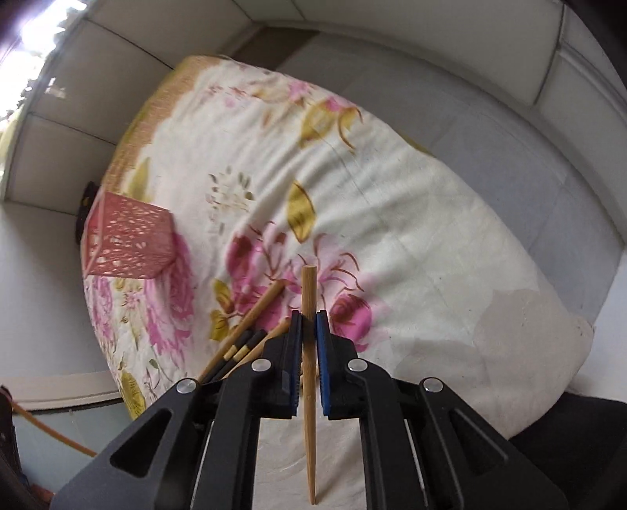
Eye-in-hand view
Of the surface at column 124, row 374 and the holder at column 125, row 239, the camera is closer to the holder at column 125, row 239.
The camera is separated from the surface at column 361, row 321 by 6.2 inches.
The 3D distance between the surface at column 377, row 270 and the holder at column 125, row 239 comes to 9.2 inches.
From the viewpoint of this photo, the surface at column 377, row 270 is 6.1 inches away.
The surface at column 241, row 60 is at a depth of 29.6 inches.
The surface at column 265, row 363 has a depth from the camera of 3.1 inches.
